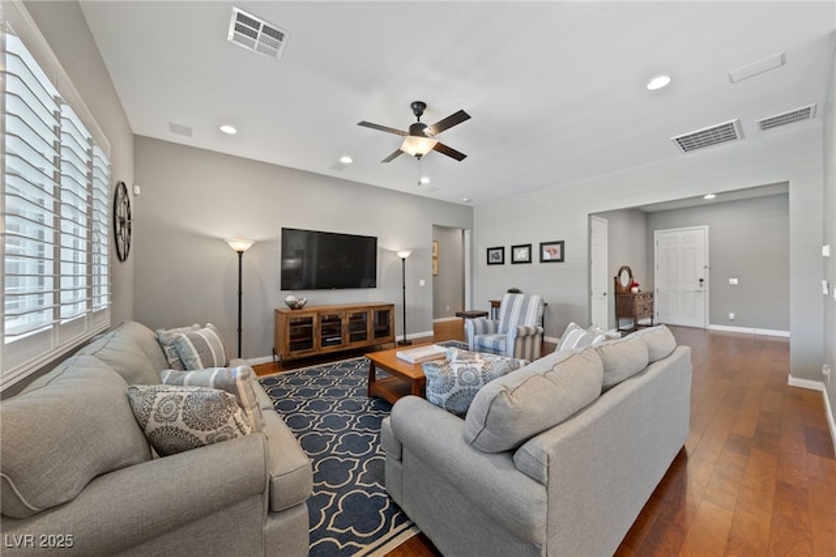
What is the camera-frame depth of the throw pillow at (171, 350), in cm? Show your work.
Opposite edges: (178, 327), (178, 370)
Physical size across the view ≈ 28.2 cm
Size in pixels = 370 − 327 = 43 px
Focal length ≈ 310 px
Depth = focal length × physical size ÷ size in pixels = 310 × 28.2 ÷ 43 = 203.3 cm
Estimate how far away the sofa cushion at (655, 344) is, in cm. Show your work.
Opposite edges: (648, 327), (667, 357)
Physical size across the view ≈ 21.4 cm
Size in pixels = √((667 − 648)² + (357 − 327)²) = 36 px
Depth = focal length × physical size ÷ size in pixels = 310 × 21.4 ÷ 36 = 184.3 cm
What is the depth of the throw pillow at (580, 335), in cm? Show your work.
Opposite edges: (556, 347), (605, 338)
Physical size across the view ≈ 34.0 cm
Size in pixels = √((605 − 556)² + (347 − 338)²) = 50 px
Depth = focal length × physical size ÷ size in pixels = 310 × 34.0 ÷ 50 = 210.8 cm
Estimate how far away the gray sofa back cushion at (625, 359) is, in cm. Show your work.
Opposite edges: (602, 366), (648, 355)
Physical size across the view ≈ 23.0 cm
Size in pixels = √((648 − 602)² + (366 − 355)²) = 47 px
Depth = focal length × physical size ÷ size in pixels = 310 × 23.0 ÷ 47 = 151.7 cm
